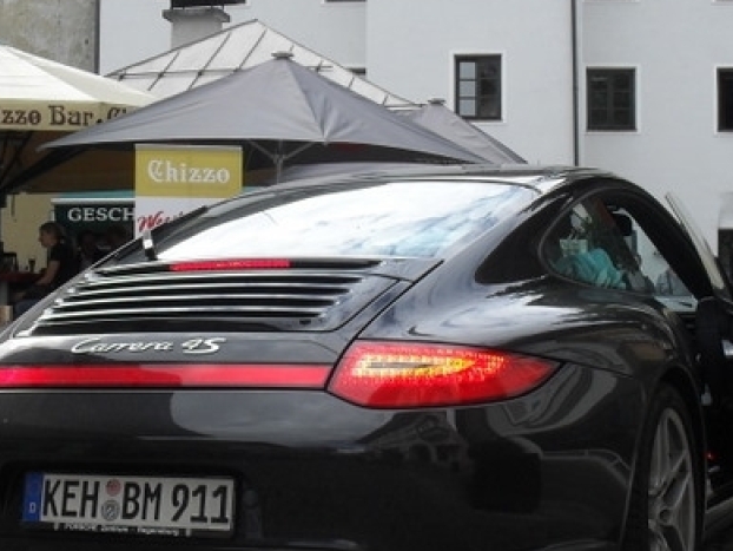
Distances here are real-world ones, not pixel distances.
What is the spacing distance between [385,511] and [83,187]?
1467cm

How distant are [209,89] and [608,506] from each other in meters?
9.24

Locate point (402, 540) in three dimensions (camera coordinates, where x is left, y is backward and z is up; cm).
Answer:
(-8, -372, -60)

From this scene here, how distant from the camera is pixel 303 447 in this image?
3727 mm

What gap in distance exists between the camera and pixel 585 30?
3693 cm

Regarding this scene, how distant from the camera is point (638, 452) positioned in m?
4.22

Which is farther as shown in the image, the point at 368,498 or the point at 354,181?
the point at 354,181

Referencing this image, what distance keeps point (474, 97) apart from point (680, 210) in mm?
30318

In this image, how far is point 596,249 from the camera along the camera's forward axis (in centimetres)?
495

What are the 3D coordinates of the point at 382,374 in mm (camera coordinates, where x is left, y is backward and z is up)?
(-37, -3802, -228)

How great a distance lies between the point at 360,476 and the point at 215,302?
73cm

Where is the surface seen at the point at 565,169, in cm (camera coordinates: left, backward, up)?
(-62, -521, 33)

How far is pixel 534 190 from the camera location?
191 inches

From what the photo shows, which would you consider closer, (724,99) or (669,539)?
(669,539)

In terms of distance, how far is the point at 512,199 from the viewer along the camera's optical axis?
4747 millimetres

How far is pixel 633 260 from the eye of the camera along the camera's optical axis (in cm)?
523

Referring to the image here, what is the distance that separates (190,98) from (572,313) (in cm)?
876

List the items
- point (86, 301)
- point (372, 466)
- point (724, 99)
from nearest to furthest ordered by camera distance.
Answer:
point (372, 466) → point (86, 301) → point (724, 99)

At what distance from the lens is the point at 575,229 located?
488 centimetres

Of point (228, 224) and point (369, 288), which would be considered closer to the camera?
point (369, 288)

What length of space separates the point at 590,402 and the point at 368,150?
10.4 metres

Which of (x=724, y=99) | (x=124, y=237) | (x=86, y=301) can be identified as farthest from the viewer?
(x=724, y=99)

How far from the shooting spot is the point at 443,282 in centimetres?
417
